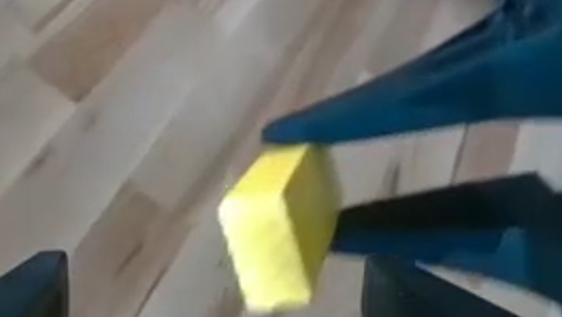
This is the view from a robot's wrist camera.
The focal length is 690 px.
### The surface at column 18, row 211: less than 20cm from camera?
No

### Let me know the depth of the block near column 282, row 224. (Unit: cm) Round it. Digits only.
14

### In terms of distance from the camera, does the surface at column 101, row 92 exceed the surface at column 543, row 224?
Yes

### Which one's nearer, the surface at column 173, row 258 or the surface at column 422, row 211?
surface at column 422, row 211

